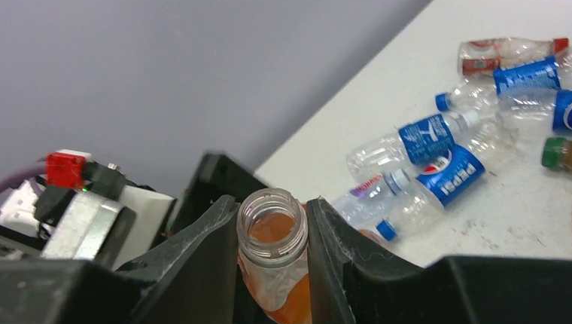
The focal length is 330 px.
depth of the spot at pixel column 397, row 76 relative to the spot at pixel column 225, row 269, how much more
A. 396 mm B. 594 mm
B

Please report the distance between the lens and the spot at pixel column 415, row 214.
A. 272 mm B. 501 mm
B

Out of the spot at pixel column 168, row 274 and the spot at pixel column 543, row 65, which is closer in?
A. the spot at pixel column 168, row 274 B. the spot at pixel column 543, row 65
A

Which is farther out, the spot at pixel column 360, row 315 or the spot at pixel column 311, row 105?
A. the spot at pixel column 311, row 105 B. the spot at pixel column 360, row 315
A

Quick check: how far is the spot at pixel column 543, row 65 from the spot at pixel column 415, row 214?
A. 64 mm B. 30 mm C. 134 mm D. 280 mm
D

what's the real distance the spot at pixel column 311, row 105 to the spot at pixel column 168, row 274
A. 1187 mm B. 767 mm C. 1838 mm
B

